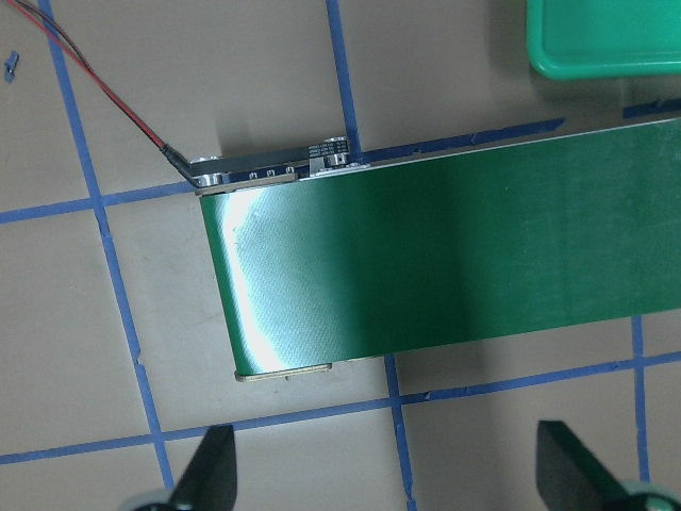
Quick one: gripper-relative move to the green tray at pixel (x=578, y=37), all three components? Tell me briefly.
Roughly 186 mm right, 214 mm up and 287 mm forward.

Quick one: gripper-relative move to the dark green conveyor belt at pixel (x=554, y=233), all three components? Tell me briefly.
Roughly 150 mm right, 50 mm up and 231 mm forward.

